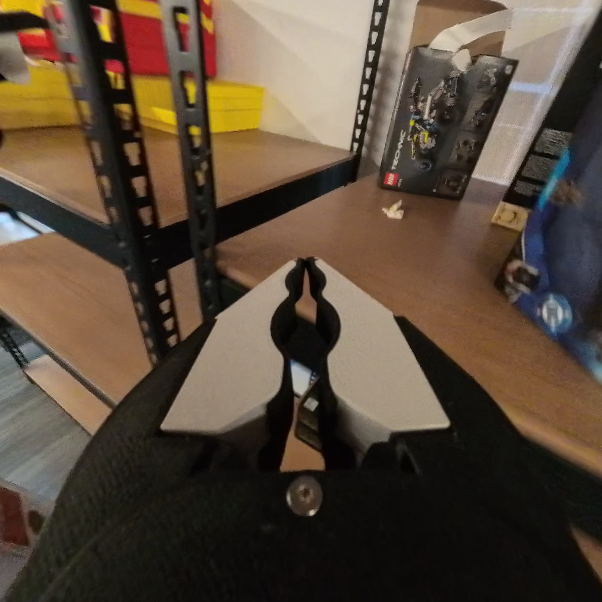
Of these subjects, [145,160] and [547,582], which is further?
[145,160]

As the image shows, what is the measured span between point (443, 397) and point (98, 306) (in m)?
1.11

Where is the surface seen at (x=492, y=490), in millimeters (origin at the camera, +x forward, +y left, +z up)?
(55, -35, -34)

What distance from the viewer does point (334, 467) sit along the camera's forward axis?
1.309ft

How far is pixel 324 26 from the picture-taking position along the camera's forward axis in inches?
25.26

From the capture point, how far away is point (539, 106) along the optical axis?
0.52 metres

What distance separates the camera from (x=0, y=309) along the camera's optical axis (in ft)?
3.02

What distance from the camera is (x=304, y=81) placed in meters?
0.72

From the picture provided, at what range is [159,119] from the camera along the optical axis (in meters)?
0.66

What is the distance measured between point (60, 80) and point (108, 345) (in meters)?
0.62

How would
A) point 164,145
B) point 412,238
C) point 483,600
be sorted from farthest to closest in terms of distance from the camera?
1. point 164,145
2. point 412,238
3. point 483,600

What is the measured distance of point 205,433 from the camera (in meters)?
0.07

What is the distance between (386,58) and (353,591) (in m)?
0.81

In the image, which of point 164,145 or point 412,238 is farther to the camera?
point 164,145

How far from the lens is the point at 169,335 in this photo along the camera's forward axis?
41.1cm

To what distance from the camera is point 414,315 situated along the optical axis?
0.786ft

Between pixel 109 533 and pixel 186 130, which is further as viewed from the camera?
pixel 186 130

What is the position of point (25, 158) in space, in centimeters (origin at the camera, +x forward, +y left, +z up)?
(45.2, 41.2, 21.6)

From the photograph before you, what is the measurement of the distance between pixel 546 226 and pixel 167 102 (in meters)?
0.92

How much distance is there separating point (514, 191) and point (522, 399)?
323mm

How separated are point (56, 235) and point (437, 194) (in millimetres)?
1469

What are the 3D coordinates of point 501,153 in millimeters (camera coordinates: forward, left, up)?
(583, -412, 303)

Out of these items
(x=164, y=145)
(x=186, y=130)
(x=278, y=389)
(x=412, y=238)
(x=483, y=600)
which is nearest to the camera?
(x=483, y=600)
